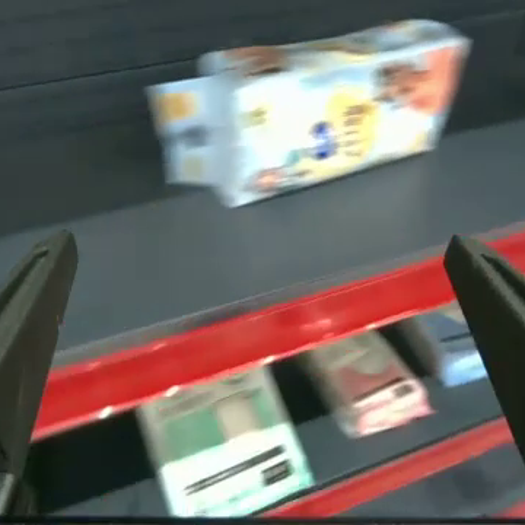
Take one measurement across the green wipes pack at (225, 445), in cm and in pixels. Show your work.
Physical size ≈ 18.1 cm
Opposite edges: (157, 470), (289, 423)
Size in pixels = √((289 - 157)² + (470 - 423)²) = 140 px
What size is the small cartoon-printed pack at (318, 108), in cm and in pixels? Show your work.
Physical size ≈ 25.1 cm
Opposite edges: (163, 142), (457, 78)
Size in pixels = √((457 - 163)² + (142 - 78)²) = 301 px
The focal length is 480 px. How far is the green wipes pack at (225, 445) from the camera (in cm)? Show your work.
Depth = focal length × physical size / size in pixels = 480 × 18.1 / 140 = 62.1 cm
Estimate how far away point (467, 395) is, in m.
0.719
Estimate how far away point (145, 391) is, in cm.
31.6
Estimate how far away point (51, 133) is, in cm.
50.9
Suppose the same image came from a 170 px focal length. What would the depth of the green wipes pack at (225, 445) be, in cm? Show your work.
Depth = focal length × physical size / size in pixels = 170 × 18.1 / 140 = 22.0 cm
